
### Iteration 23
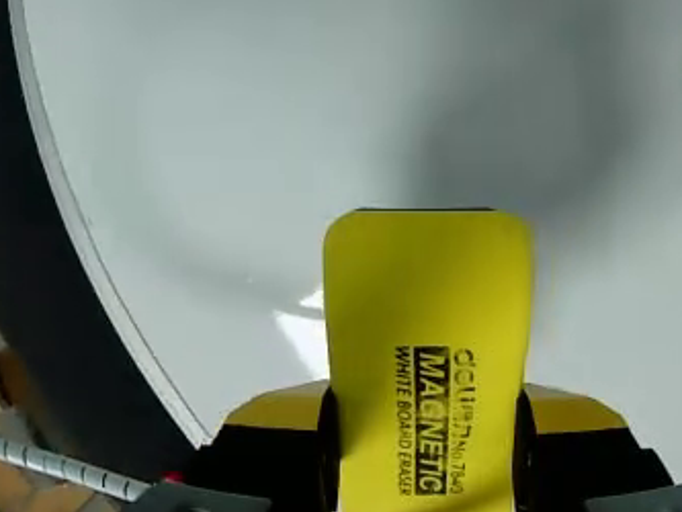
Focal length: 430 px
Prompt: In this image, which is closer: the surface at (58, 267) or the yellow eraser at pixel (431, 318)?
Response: Going with the yellow eraser at pixel (431, 318).

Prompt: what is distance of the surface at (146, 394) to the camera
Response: It's roughly 24.4 centimeters from the lens.


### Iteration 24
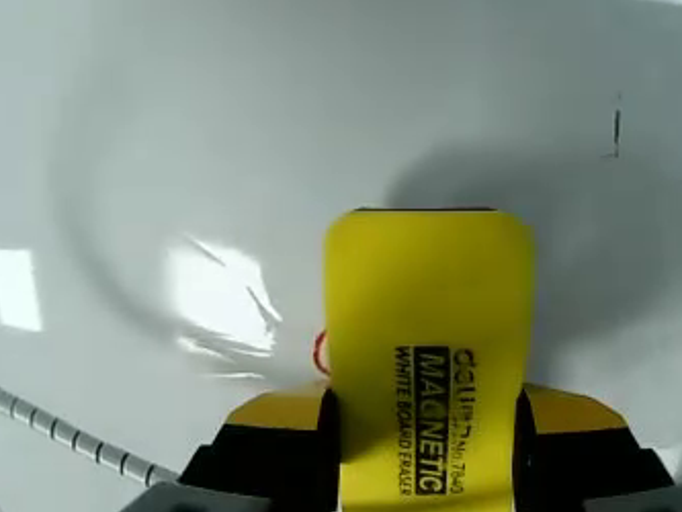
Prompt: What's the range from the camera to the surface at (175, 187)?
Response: I'd estimate 15.5 centimeters.


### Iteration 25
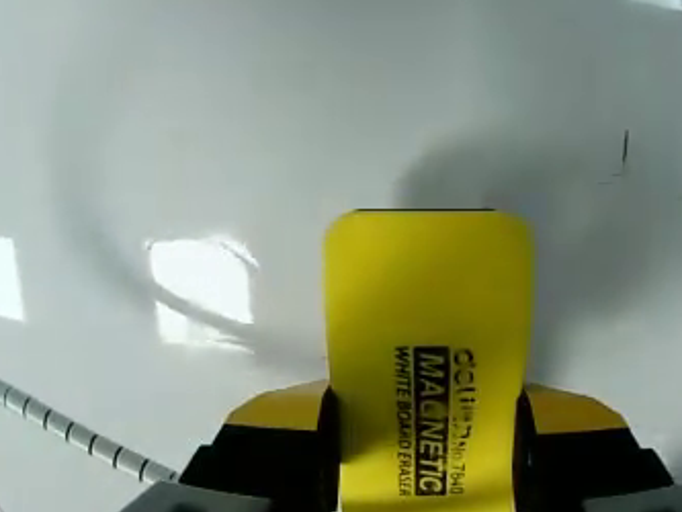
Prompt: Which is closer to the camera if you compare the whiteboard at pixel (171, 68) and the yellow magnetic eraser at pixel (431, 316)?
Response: Should be the yellow magnetic eraser.

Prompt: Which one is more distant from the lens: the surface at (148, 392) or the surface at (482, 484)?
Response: Probably the surface at (148, 392).

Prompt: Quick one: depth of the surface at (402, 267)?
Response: 9.9 centimeters from the camera.


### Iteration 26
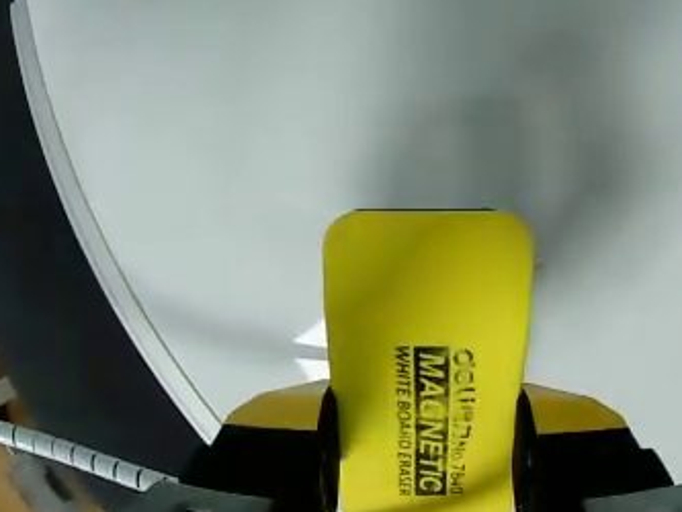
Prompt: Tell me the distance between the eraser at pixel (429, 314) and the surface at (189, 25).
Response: Around 15.5 centimeters, point to point.

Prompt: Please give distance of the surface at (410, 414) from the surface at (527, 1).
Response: Roughly 14.9 centimeters.

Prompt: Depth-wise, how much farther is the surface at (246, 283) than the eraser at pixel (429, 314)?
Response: Just about 7.9 centimeters.

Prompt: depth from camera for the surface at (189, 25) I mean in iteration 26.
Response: The surface at (189, 25) sits about 16.1 centimeters away.

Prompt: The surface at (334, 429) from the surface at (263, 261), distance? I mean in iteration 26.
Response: Just about 8.6 centimeters.

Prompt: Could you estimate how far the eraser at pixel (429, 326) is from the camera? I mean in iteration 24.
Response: Approximately 9.9 centimeters.

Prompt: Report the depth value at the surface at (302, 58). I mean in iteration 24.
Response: Close to 13.9 centimeters.

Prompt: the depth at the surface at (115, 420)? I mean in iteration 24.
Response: Close to 18.2 centimeters.

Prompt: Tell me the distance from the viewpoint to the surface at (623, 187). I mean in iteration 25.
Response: It's roughly 14.1 centimeters from the lens.

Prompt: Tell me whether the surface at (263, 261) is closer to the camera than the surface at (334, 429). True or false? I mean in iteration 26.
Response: False.

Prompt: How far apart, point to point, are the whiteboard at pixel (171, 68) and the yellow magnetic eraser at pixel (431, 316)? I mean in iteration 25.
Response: My estimate is 13.8 centimeters.

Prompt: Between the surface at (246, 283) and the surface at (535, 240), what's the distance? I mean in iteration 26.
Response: It's about 11.5 centimeters.

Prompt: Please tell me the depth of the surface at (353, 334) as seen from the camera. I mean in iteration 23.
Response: Estimated at 10.4 centimeters.

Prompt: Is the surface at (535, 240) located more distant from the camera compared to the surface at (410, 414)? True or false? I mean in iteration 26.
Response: True.

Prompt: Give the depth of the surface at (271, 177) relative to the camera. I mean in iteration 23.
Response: I'd estimate 19.3 centimeters.

